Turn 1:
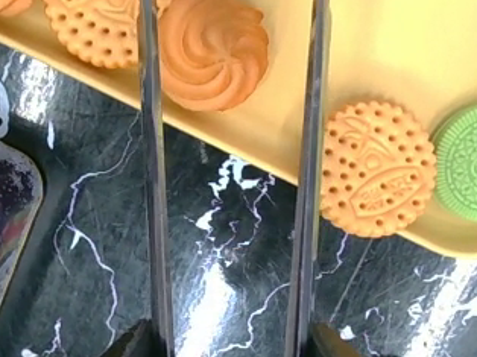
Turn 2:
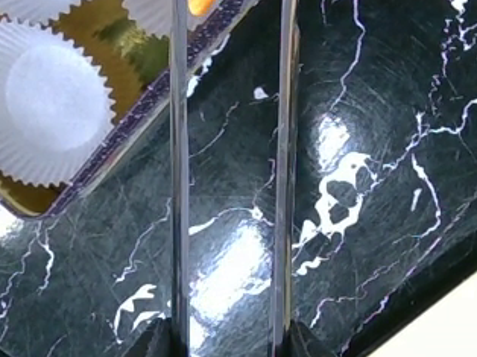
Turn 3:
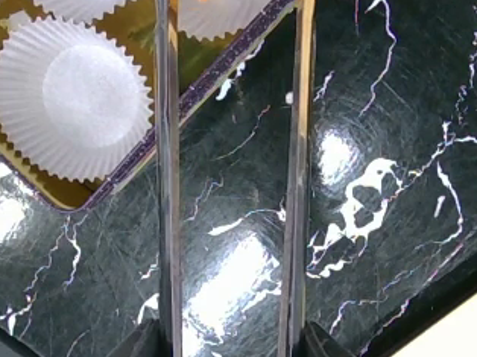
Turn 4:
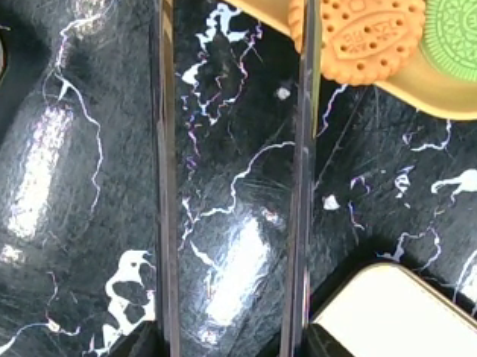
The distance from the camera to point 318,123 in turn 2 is 29.0cm.
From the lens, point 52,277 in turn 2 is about 31.3cm away.
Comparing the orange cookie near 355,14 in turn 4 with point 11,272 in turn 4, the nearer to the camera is the orange cookie near 355,14 in turn 4.
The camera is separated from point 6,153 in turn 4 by 25.5cm.
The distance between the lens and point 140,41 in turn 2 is 26.4cm.
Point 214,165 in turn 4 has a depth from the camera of 24.9cm.
